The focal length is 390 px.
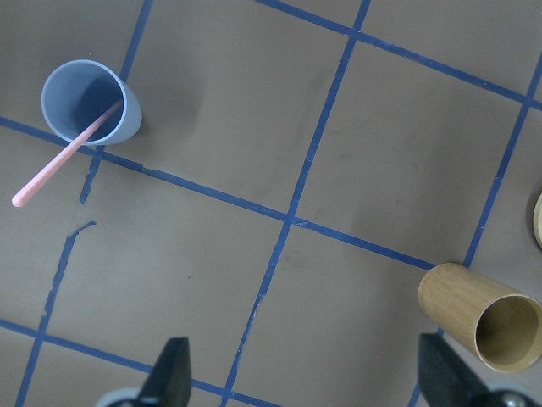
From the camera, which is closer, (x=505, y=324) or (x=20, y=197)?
(x=20, y=197)

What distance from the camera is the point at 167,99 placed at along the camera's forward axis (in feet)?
1.56

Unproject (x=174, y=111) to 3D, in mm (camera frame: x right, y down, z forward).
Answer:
(-118, -111, 476)

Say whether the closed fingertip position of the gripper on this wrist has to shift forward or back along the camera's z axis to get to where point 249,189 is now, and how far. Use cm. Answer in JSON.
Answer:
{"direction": "forward", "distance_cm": 32.8}

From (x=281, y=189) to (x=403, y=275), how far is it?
0.631 ft

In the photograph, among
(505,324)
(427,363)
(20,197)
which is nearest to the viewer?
(427,363)

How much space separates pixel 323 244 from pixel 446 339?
207 mm

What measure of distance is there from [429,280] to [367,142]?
0.19m

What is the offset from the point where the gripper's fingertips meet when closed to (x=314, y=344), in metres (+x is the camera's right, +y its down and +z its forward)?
(0.042, 0.124, 0.348)

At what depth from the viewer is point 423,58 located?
48.3 centimetres

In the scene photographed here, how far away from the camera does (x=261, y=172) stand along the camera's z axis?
48.7 cm

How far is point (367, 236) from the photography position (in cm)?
49.9

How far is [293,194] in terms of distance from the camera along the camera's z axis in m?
0.49

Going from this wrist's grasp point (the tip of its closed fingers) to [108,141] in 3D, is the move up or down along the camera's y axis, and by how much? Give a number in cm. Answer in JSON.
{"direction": "up", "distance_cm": 12.0}

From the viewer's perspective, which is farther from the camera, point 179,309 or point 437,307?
point 179,309

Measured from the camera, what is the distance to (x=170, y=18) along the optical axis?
466mm

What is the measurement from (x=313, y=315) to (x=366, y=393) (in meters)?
0.13

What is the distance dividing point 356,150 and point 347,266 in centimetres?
14.7

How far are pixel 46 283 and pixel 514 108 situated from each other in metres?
0.62

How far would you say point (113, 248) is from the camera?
1.598 feet

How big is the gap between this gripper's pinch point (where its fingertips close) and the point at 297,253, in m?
0.34

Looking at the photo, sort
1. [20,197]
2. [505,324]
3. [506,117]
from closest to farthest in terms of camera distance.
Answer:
[20,197] < [505,324] < [506,117]

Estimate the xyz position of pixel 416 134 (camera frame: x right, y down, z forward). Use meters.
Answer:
(0.179, -0.086, 0.491)

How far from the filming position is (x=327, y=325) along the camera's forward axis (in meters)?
0.51

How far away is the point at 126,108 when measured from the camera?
37.6 centimetres

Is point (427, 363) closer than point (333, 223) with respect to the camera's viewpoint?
Yes

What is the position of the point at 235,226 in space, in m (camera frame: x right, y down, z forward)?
(-0.046, 0.029, 0.491)
